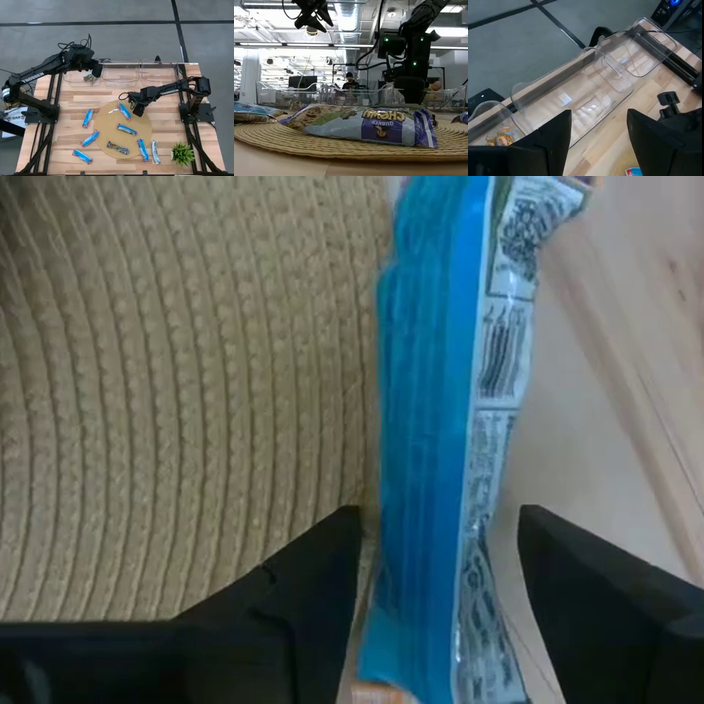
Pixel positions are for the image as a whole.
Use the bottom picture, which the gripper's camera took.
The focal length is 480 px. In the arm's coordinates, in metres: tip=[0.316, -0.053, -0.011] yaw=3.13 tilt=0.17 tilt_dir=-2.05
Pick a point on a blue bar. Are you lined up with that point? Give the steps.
Blue bar: pixel (438, 426)
Where the gripper would land: (441, 523)
Gap right in the image ≈ -0.005 m
Gap up in the image ≈ 0.027 m
Image right, in the arm's axes = (cos(yaw), sin(yaw)) = (cos(3.13), sin(3.13)) = (-1.000, 0.012)
Image up, in the arm's axes = (-sin(yaw), cos(yaw)) = (-0.012, -1.000)
Move = gap right * image right + gap up * image up = -0.005 * (-1.000, 0.012) + 0.027 * (-0.012, -1.000) = (0.005, -0.027) m
Goal = tip + move = (0.316, -0.053) + (0.005, -0.027) = (0.321, -0.080) m
Distance to move = sqrt(0.005^2 + (-0.027)^2) = 0.027 m
Lined up (within 0.02 m)? 0.027 >= 0.02, so no
